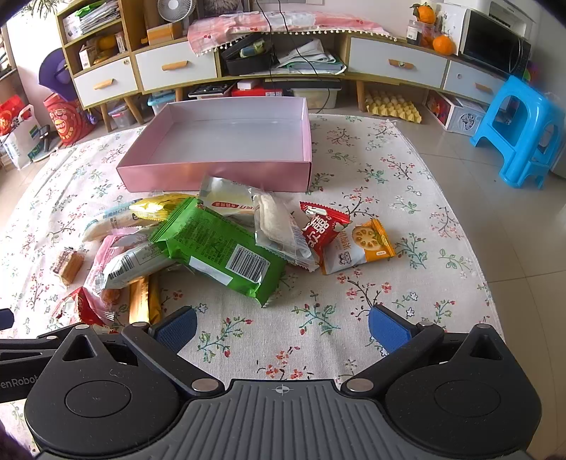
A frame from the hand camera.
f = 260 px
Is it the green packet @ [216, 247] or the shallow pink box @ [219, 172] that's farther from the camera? The shallow pink box
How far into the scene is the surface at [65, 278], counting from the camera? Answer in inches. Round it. 9 in
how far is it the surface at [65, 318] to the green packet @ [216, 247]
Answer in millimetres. 176 mm
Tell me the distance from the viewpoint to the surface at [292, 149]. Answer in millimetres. 368 mm
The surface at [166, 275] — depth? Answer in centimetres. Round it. 25 cm
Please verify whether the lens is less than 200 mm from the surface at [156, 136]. No
